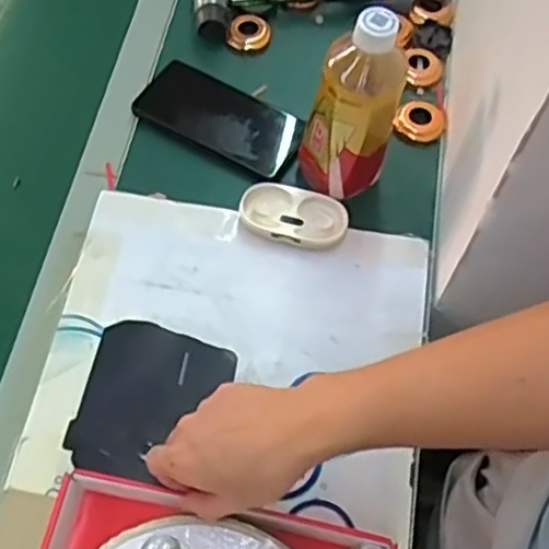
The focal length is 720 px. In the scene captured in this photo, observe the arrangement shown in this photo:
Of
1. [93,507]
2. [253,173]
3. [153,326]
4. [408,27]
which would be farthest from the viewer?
[408,27]

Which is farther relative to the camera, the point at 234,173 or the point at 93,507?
the point at 234,173

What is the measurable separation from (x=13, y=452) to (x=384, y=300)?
331mm

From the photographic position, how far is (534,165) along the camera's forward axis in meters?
0.454

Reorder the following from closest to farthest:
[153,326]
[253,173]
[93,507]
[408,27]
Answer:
[93,507], [153,326], [253,173], [408,27]

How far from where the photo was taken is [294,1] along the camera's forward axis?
78.7 centimetres

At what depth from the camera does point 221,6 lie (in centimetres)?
75.6

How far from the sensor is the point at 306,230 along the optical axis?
64.7 centimetres

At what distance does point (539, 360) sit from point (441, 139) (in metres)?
0.374

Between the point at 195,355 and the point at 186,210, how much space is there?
0.144m

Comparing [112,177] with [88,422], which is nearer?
[88,422]

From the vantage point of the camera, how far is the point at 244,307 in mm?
622

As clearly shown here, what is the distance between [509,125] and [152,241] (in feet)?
1.026

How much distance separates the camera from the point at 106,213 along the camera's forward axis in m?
0.654

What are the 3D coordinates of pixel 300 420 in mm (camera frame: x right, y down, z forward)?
(15, 86, 429)

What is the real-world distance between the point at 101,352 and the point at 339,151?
0.865ft

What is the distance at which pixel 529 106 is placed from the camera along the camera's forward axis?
474 millimetres

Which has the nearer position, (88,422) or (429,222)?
(88,422)

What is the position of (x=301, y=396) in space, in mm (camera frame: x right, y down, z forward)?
(16, 74, 441)

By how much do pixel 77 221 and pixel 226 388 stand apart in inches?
10.23

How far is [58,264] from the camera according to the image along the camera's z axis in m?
0.628

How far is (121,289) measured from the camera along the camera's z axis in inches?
24.67

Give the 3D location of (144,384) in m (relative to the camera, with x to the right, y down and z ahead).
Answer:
(-0.108, 0.091, 0.592)
